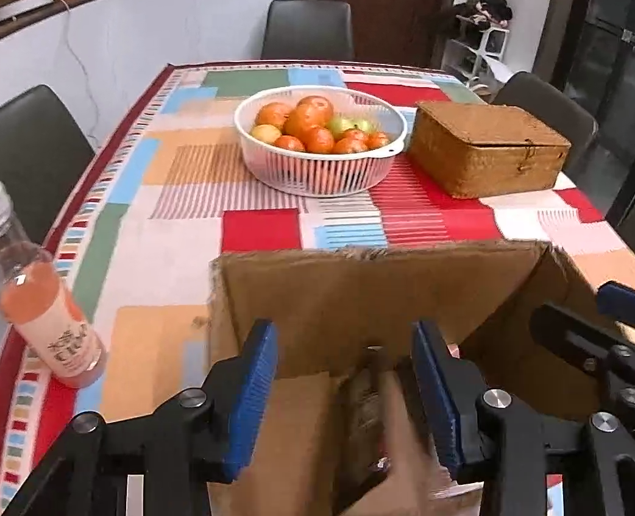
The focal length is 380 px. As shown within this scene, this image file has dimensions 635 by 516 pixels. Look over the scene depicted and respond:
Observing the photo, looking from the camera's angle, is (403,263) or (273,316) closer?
(403,263)

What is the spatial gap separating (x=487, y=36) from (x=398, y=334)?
208.0 cm

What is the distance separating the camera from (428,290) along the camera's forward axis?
0.803ft

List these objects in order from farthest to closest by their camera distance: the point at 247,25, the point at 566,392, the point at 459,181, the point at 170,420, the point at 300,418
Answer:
the point at 247,25 → the point at 459,181 → the point at 300,418 → the point at 566,392 → the point at 170,420

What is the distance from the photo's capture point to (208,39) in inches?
62.55

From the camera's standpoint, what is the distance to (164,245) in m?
0.422

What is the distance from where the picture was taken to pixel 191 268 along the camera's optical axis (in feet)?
1.316

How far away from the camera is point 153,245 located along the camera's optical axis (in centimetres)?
42.1

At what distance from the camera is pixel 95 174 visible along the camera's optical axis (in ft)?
1.715

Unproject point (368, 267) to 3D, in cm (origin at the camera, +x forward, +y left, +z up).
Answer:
(22.1, -3.0, -0.6)

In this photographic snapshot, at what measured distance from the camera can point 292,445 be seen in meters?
0.267

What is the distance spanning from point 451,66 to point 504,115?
1.807m

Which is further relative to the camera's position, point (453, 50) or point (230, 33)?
point (453, 50)

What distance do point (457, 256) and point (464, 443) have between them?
170mm

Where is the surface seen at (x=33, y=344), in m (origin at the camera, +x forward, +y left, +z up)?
(0.234, 0.232, -0.074)

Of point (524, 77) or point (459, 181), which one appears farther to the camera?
point (524, 77)

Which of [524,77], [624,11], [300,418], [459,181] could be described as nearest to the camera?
[300,418]

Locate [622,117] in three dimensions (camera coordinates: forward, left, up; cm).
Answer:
(114.3, -132.3, 59.5)

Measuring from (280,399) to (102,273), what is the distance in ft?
0.840

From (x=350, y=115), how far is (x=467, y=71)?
5.717 feet

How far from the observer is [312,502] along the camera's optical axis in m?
0.237

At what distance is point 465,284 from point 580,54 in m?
1.887

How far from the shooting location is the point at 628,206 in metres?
1.172
